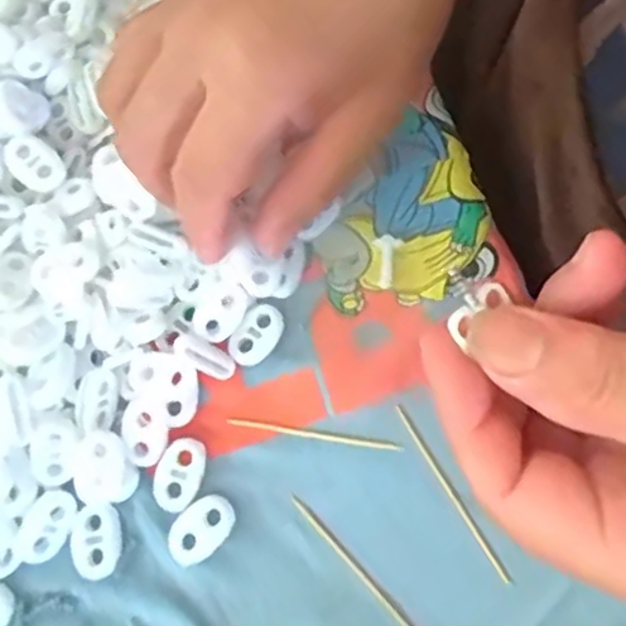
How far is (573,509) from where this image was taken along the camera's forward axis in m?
0.170

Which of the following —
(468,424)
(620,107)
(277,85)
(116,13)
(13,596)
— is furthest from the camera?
(116,13)

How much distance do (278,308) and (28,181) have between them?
98mm

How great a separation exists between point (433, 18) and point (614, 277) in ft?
0.327

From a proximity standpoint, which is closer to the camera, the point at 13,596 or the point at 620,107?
the point at 620,107

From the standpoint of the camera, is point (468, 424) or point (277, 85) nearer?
point (468, 424)

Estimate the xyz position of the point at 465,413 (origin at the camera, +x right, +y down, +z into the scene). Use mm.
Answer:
(36, 22, 179)

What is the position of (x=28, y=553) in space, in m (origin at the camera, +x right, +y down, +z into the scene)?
(-0.090, 0.074, 0.258)

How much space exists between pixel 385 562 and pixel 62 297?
0.448 ft

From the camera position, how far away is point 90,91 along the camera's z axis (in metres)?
0.271

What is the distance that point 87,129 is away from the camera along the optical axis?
27.4cm

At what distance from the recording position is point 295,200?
238mm

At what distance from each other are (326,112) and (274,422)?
4.20 inches

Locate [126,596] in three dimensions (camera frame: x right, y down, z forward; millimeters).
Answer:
(-58, 87, 259)

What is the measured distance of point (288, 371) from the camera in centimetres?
26.4

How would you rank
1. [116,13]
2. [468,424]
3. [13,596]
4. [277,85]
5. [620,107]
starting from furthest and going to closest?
[116,13]
[13,596]
[620,107]
[277,85]
[468,424]

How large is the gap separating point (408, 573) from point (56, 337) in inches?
5.39

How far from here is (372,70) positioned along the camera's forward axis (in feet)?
0.703

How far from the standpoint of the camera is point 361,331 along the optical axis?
266mm

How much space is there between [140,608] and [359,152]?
16.0cm

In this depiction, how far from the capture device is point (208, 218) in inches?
8.90

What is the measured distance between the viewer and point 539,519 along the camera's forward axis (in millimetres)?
171

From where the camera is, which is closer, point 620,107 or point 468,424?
point 468,424
